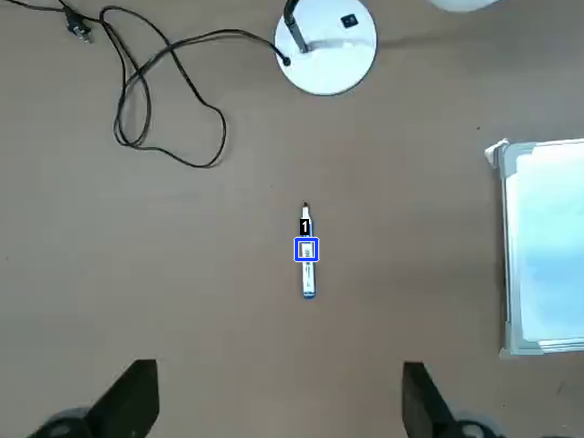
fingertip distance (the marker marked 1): 44.4 cm
